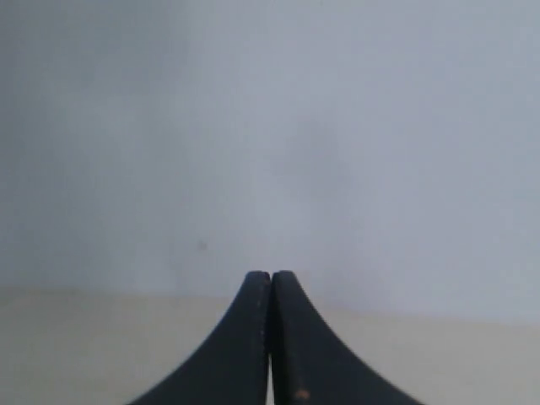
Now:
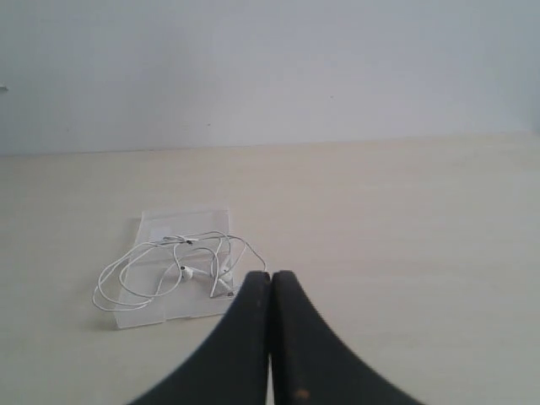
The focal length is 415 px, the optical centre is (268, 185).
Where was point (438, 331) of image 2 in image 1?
out of view
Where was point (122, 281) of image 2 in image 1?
out of view
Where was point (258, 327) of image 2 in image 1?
on the gripper
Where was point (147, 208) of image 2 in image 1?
hidden
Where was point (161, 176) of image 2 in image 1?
hidden
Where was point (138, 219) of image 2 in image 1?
hidden
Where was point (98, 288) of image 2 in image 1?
out of view
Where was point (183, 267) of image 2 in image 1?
out of view
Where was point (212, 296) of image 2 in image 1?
out of view
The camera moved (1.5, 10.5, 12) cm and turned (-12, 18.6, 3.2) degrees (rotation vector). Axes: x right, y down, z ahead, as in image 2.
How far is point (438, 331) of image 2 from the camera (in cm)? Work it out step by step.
In image 1: out of view, so can't triangulate
Depth by eye ≈ 35.7 cm
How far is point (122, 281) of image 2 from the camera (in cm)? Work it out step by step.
In image 1: out of view, so can't triangulate
Depth by eye ≈ 43.2 cm
